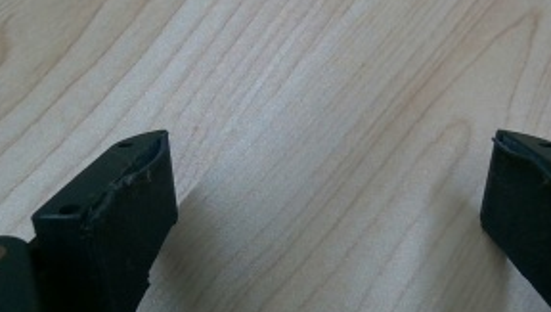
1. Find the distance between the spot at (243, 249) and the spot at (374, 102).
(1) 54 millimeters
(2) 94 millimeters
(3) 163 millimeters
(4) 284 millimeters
1
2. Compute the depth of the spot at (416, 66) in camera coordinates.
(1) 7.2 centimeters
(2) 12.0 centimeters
2
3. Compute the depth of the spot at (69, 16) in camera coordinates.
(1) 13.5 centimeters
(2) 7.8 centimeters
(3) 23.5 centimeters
1
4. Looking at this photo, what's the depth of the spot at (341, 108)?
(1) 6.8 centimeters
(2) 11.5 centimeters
2
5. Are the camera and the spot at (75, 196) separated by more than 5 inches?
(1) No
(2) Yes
1
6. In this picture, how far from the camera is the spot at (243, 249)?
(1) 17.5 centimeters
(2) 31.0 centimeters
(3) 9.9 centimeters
3
